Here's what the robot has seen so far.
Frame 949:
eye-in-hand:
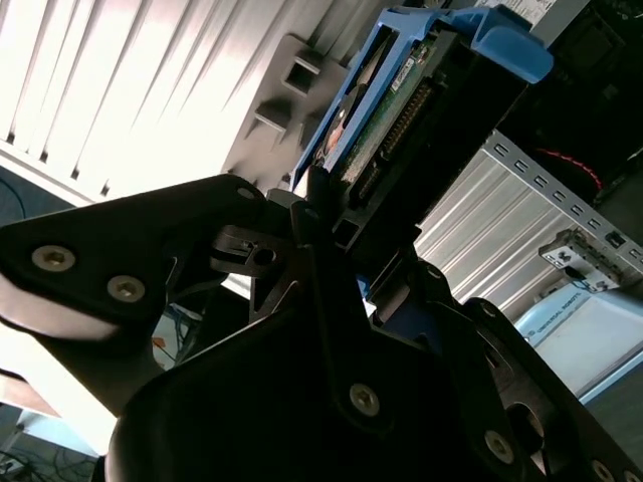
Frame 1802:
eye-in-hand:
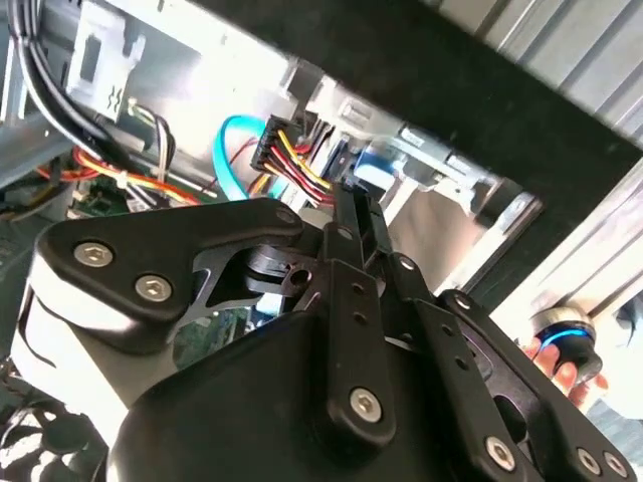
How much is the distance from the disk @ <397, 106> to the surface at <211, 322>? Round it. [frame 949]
136 centimetres
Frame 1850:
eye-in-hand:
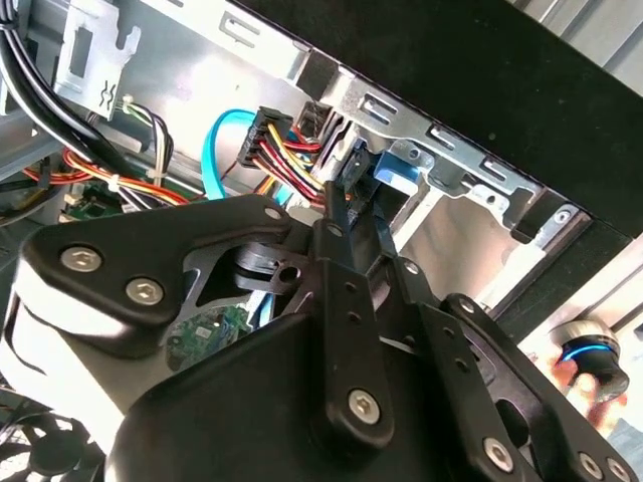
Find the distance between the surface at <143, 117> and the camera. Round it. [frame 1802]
27 centimetres
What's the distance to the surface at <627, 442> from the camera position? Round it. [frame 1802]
186 centimetres
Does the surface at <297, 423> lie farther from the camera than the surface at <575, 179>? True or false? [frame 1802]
false
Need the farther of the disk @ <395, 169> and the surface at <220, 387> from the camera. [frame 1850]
the disk @ <395, 169>
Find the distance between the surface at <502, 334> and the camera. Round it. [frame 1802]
11 centimetres
